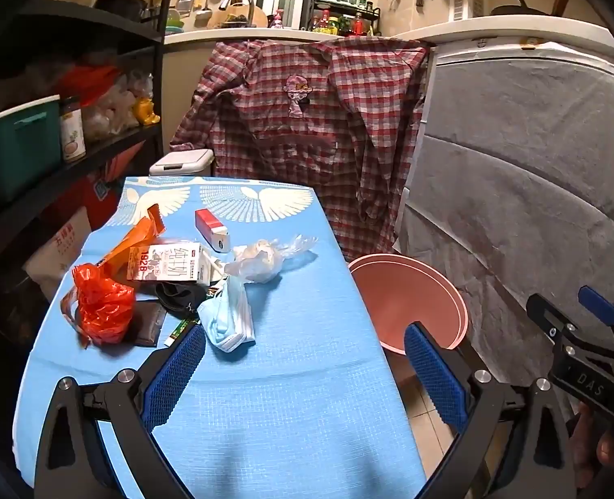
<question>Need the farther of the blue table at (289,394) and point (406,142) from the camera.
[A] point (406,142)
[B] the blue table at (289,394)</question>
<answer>A</answer>
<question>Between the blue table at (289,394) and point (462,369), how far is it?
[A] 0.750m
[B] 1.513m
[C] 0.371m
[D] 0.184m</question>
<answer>D</answer>
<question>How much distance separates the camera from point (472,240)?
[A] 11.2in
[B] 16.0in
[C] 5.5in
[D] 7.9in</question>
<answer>B</answer>
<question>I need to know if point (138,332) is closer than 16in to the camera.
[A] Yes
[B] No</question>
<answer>A</answer>
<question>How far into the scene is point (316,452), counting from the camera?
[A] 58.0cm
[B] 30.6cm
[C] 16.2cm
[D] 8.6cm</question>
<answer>C</answer>
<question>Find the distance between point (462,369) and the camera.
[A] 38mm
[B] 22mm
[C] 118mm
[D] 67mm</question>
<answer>D</answer>
